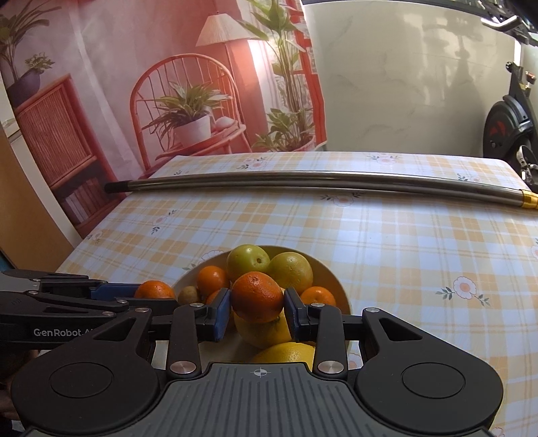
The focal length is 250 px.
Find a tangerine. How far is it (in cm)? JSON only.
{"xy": [256, 298], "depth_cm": 13.5}
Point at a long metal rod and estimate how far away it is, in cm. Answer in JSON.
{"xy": [439, 187], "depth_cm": 30.1}
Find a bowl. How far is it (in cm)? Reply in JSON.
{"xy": [232, 349], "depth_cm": 22.2}
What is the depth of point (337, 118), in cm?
126.4
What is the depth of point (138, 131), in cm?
69.1
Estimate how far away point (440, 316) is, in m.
0.189
